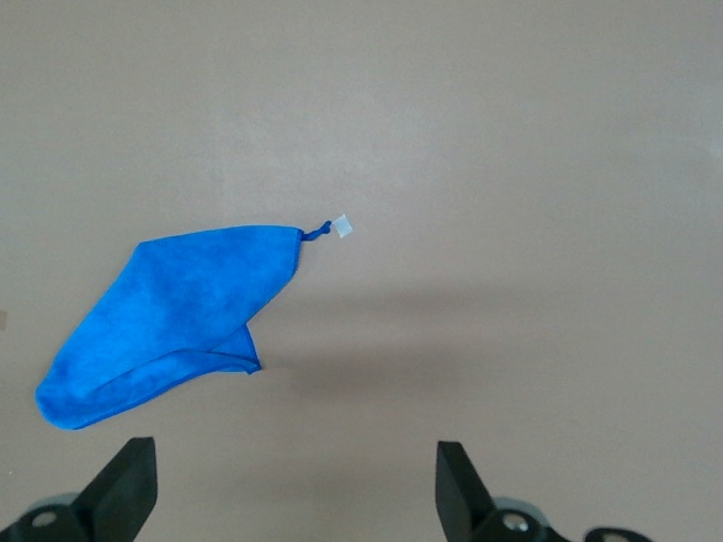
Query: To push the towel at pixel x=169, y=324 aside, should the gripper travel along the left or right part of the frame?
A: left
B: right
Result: A: left
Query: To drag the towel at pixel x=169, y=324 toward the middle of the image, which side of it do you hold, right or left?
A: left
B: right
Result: B: right
